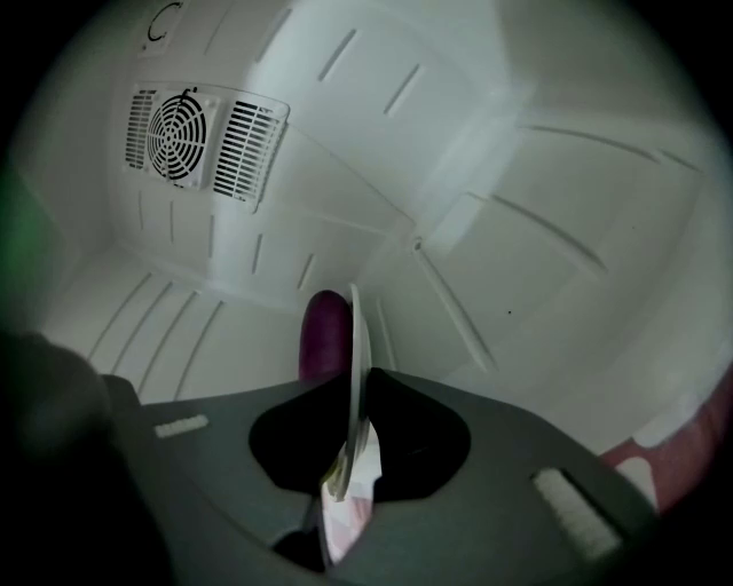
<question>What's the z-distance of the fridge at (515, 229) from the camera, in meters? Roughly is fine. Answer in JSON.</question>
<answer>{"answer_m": 0.08}</answer>
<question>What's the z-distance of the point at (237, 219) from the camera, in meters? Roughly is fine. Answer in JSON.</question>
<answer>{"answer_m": 0.16}</answer>
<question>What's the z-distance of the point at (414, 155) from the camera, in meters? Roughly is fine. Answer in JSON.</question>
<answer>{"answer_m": 0.13}</answer>
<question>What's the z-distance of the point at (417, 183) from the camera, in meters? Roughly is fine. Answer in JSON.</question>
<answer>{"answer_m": 0.15}</answer>
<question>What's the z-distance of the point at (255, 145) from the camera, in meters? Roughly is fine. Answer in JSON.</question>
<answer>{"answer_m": 0.11}</answer>
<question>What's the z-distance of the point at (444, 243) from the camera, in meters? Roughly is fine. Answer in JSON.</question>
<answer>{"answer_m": 0.13}</answer>
